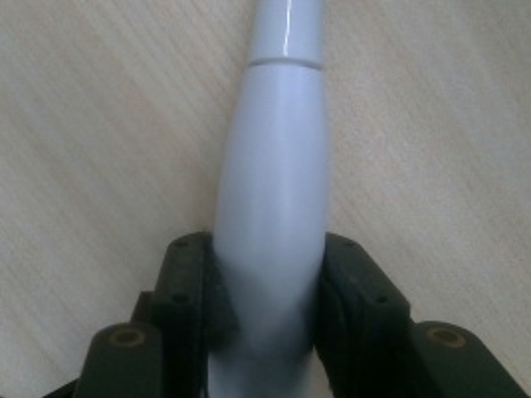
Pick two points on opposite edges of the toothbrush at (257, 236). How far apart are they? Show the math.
Real span ≈ 2.1 cm
Opposite edges: (214, 234), (323, 241)
Apparent span = sqrt((323 - 214)^2 + (241 - 234)^2) = 109 px
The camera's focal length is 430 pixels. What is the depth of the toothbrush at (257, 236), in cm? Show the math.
Depth = focal length * real span / apparent span = 430 * 2.1 / 109 = 8.3 cm
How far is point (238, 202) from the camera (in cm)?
8.2
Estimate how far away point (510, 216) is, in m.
0.110
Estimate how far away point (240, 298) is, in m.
0.084
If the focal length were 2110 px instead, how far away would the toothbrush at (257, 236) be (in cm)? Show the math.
Depth = focal length * real span / apparent span = 2110 * 2.1 / 109 = 40.7 cm
